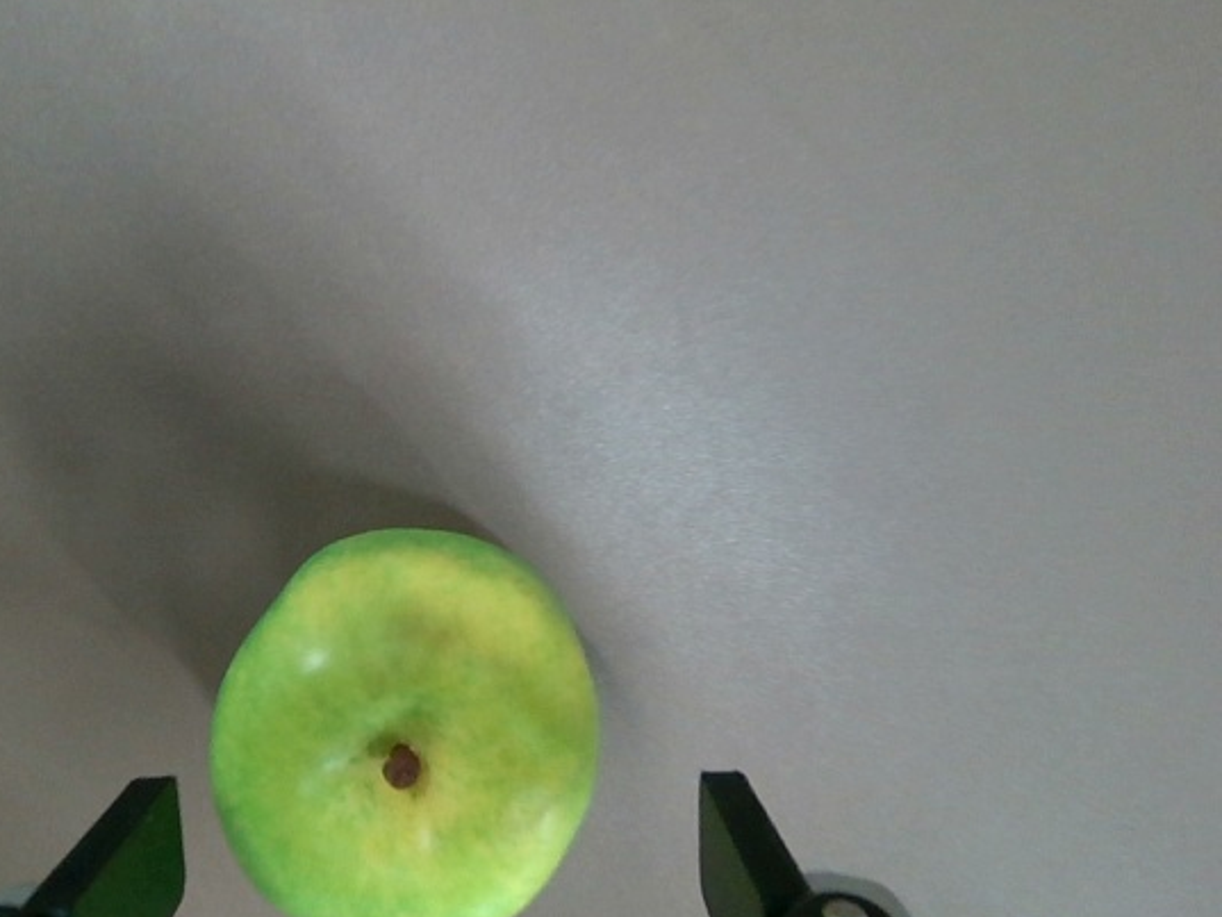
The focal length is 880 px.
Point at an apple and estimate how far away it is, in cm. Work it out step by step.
Pixel: (406, 727)
Endpoints: (212, 734), (597, 734)
Size in pixels = 597 - 212 = 385 px
Real size ≈ 6.6 cm
Depth = focal length × real size / size in pixels = 880 × 6.6 / 385 = 15.1 cm
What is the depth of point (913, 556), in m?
0.22
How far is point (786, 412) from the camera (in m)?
0.21
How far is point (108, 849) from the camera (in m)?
0.12
